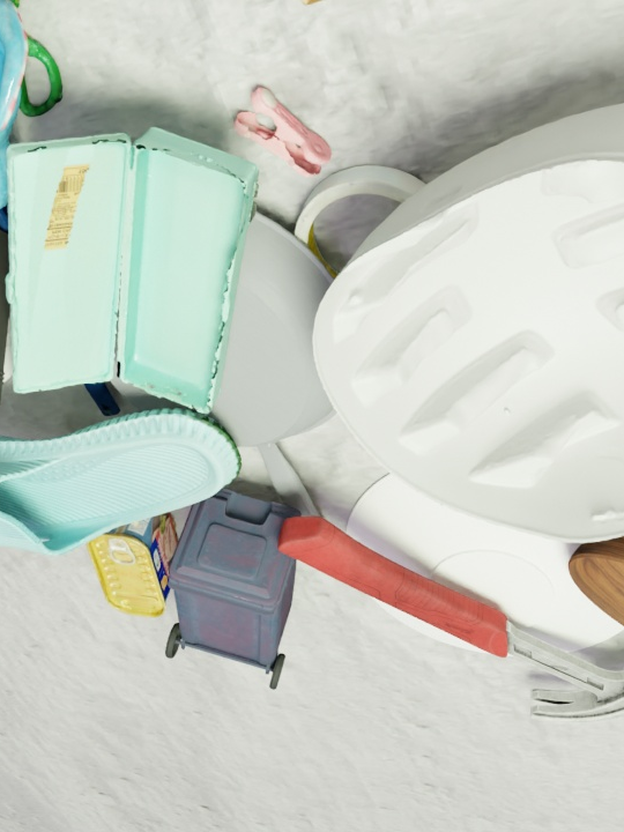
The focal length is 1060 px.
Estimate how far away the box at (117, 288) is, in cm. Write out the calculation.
Edges: (155, 128), (155, 397)
True size: about 15.6 cm
Size in pixels = 397 - 128 = 269 px
Depth = focal length * true size / size in pixels = 1060 * 15.6 / 269 = 61.5 cm
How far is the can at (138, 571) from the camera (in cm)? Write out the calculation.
Edges: (155, 516), (155, 616)
True size: about 8.2 cm
Size in pixels = 616 - 516 = 100 px
Depth = focal length * true size / size in pixels = 1060 * 8.2 / 100 = 86.9 cm
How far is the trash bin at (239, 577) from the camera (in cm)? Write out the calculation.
Edges: (244, 494), (222, 657)
True size: about 12.6 cm
Size in pixels = sqrt((244 - 222)^2 + (657 - 494)^2) = 164 px
Depth = focal length * true size / size in pixels = 1060 * 12.6 / 164 = 81.4 cm
